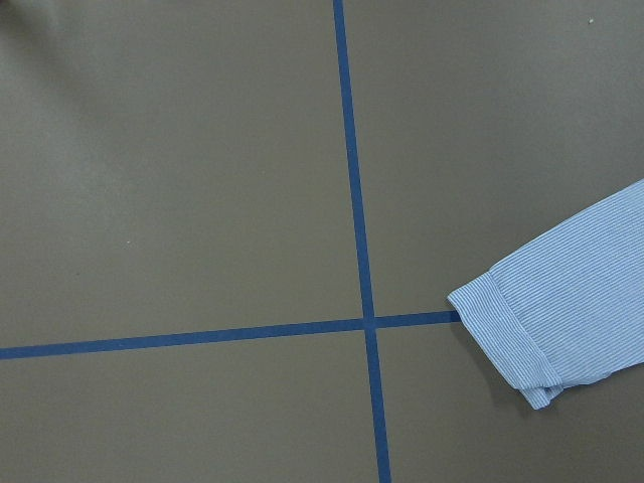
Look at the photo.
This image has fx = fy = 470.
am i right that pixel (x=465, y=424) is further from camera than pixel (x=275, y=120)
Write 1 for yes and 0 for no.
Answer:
0
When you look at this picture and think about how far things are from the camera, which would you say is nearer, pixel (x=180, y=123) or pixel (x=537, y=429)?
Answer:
pixel (x=537, y=429)
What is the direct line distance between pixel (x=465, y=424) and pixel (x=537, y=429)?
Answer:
5.9 cm
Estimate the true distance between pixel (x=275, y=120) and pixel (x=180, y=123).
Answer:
9.4 cm
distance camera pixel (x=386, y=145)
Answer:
44.8 cm
